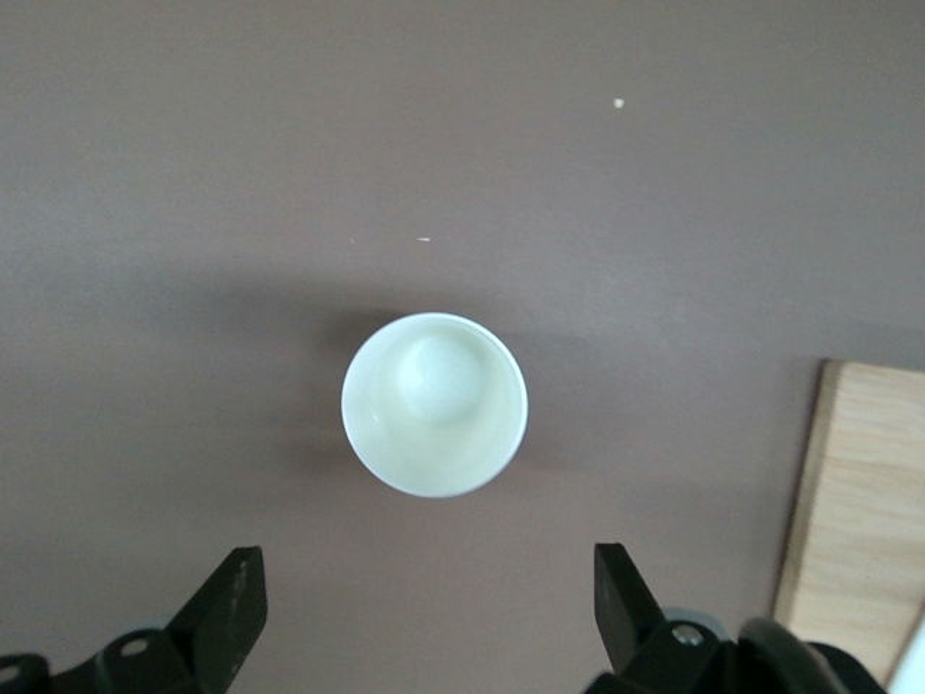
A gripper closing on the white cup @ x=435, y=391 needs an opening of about 7.7 cm.
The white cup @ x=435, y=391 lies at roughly 30.8 cm from the camera.
